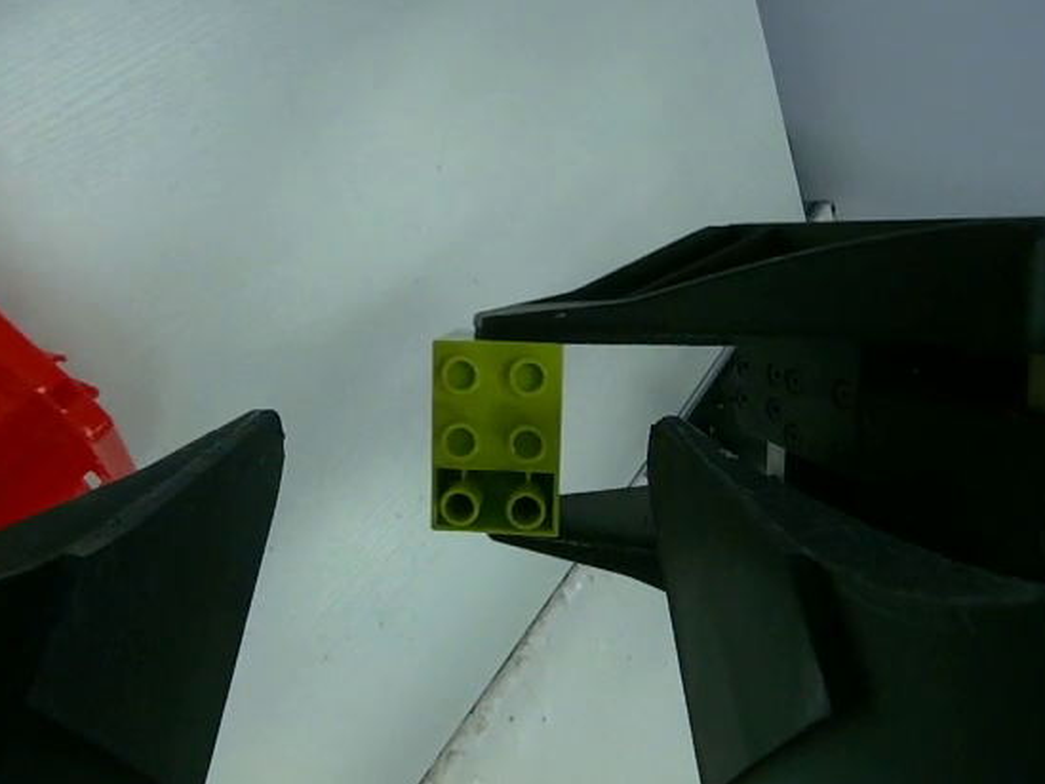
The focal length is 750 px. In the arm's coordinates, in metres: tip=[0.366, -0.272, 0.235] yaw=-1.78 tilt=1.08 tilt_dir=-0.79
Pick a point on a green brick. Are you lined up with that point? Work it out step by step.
Green brick: pixel (497, 391)
Spot straight below the gripper: (99, 367)
Offset right in the picture: about 0.023 m
Offset up in the picture: about 0.005 m (as if seen from straight overhead; perspective puts the point's pixel below the landing spot)
Picture right, in the arm's axes = (cos(yaw), sin(yaw)) = (cos(-1.78), sin(-1.78)) = (-0.208, -0.978)
Picture up, in the arm's axes = (-sin(yaw), cos(yaw)) = (0.978, -0.208)
Move = offset right * picture right + offset up * picture up = 0.023 * (-0.208, -0.978) + 0.005 * (0.978, -0.208) = (0.000, -0.024) m
New position = tip + move = (0.366, -0.272) + (0.000, -0.024) = (0.366, -0.296) m
Distance to move = sqrt(0.000^2 + (-0.024)^2) = 0.024 m
Lined up (within 0.02 m)? 0.024 >= 0.02, so no
